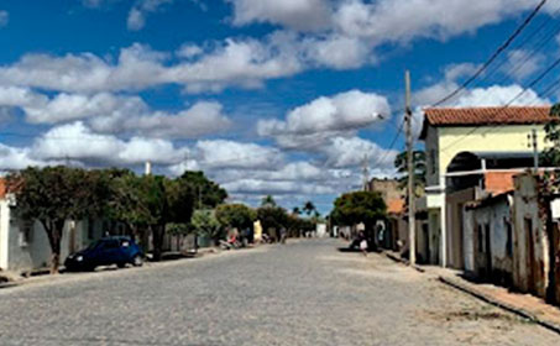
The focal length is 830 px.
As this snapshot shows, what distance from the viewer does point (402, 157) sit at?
7716 cm

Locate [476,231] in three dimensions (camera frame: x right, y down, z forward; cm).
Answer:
(775, 232, 3274)

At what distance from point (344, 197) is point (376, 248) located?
5.89m

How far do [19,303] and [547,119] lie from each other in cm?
3084

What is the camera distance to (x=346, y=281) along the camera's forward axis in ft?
100

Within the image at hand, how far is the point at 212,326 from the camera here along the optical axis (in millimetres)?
15257

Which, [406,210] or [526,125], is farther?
[406,210]

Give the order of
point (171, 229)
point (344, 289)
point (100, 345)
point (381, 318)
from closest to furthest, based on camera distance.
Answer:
point (100, 345), point (381, 318), point (344, 289), point (171, 229)

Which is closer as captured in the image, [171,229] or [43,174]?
[43,174]

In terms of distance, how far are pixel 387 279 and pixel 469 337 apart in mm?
17937

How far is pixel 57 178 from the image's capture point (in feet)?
120

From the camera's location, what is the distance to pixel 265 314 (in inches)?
692

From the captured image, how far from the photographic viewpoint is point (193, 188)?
57.7 metres

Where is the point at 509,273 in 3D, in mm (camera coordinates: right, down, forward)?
(7123, 3122, 25707)

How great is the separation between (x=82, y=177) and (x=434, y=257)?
20.0 meters

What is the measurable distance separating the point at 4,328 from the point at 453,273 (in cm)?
2395

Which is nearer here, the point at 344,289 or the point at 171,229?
the point at 344,289

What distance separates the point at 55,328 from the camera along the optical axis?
49.8 feet

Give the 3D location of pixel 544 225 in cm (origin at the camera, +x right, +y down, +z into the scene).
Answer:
(654, 130, 2050)

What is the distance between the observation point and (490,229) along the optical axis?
29408 mm

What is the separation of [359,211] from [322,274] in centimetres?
4151

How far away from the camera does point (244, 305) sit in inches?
767

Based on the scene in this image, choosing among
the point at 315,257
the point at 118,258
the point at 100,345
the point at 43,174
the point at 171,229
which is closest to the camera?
the point at 100,345
